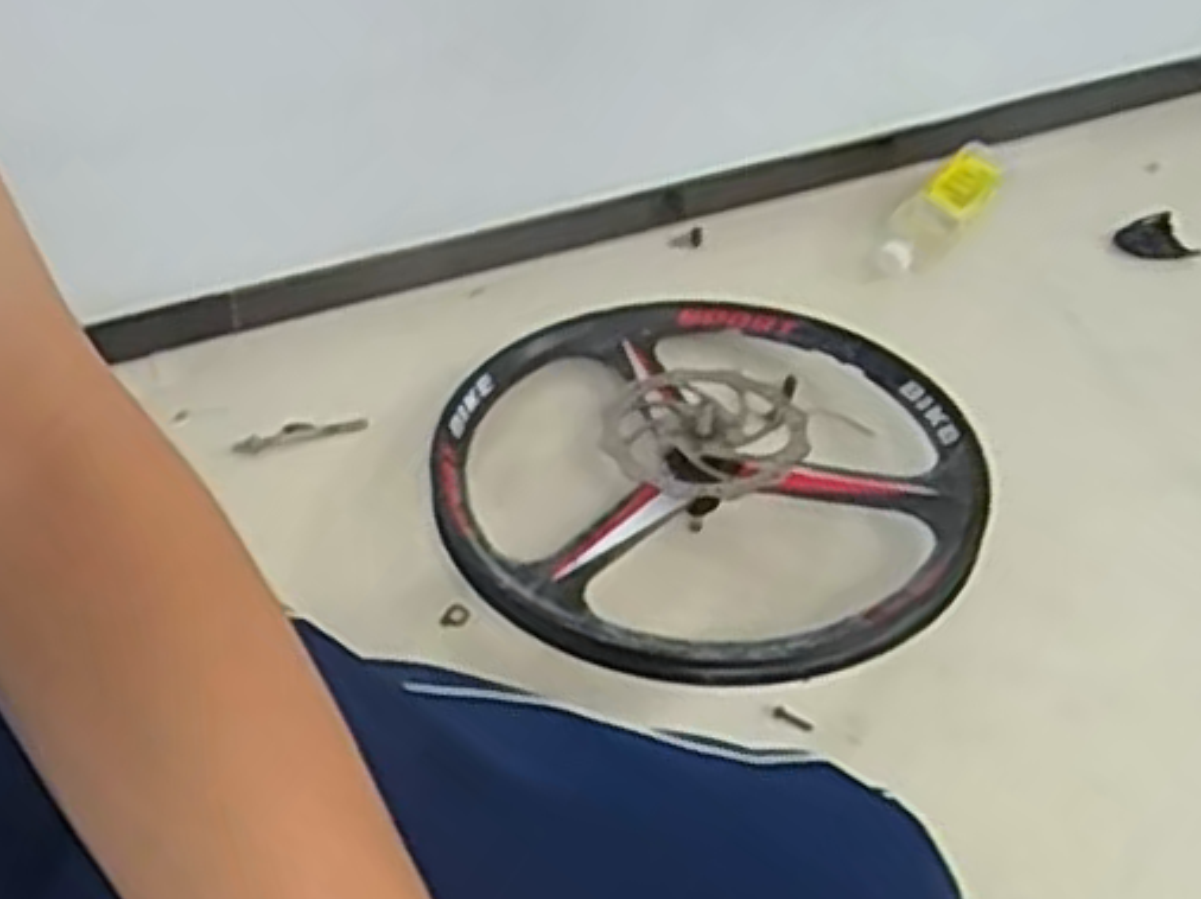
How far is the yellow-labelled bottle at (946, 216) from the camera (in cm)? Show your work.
Edge pixels: (880, 271), (997, 154)
True span ≈ 15.5 cm
Apparent span = √((997 − 880)² + (271 − 154)²) = 165 px
Focal length ≈ 1390 px
Distance from the camera = focal length × true span / apparent span = 1390 × 15.5 / 165 = 130.6 cm
